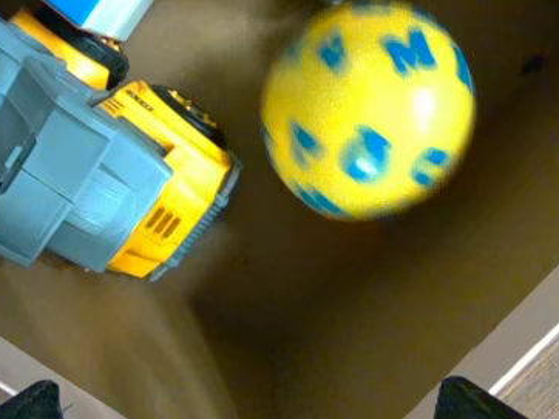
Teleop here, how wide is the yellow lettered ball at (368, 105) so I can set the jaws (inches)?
approximately 2.3 inches
